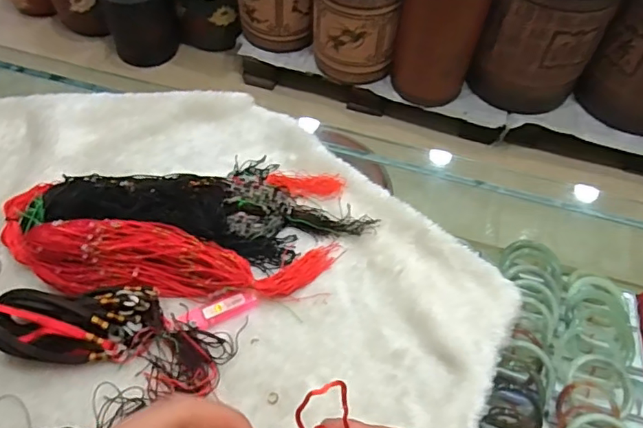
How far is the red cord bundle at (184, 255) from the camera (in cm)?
54.3
